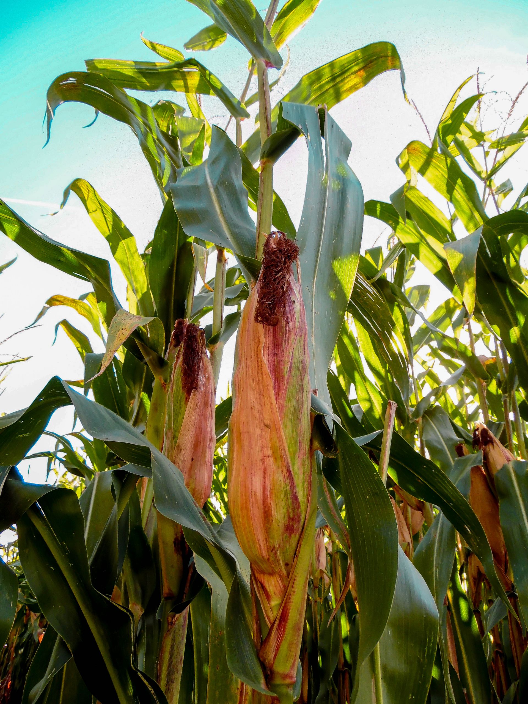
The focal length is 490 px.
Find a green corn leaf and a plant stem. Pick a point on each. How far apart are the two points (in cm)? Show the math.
Green corn leaf: at (327, 236), depth: about 33.9 cm
Plant stem: at (264, 164), depth: about 38.3 cm
Offset across the image: about 7.9 cm
Depth offset = 38.3 - 33.9 = 4.4 cm
Total distance = sqrt(offset across the image^2 + depth offset^2) = sqrt(7.9^2 + 4.4^2) = 9.0 cm
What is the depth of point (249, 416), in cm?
24.7
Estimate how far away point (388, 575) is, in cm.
23.8
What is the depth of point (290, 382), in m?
0.253
